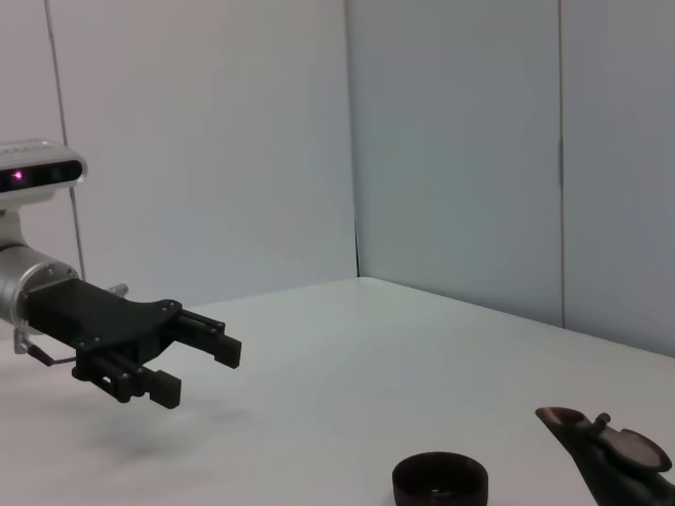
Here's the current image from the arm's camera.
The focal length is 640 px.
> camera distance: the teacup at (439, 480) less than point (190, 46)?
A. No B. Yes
B. Yes
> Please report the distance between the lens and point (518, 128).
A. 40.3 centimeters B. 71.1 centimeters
B. 71.1 centimeters
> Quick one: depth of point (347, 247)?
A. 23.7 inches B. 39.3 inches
B. 39.3 inches
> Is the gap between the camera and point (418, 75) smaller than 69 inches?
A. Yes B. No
A. Yes
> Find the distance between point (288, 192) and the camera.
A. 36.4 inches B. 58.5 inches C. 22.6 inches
A. 36.4 inches
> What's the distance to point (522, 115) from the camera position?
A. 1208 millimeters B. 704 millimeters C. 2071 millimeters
B. 704 millimeters
